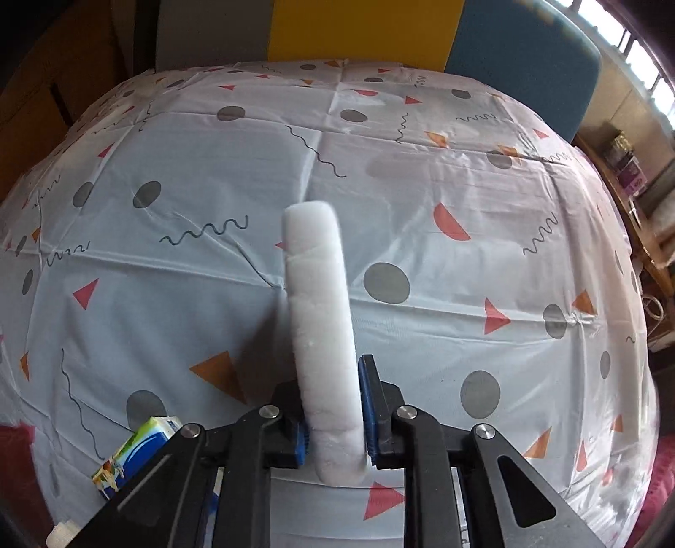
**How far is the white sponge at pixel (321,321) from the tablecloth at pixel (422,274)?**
Around 0.109 m, point to point.

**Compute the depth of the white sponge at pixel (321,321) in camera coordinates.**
The depth is 0.081 m.

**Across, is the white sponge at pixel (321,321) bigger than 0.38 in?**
yes

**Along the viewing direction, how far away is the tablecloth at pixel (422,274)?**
Its depth is about 0.167 m.

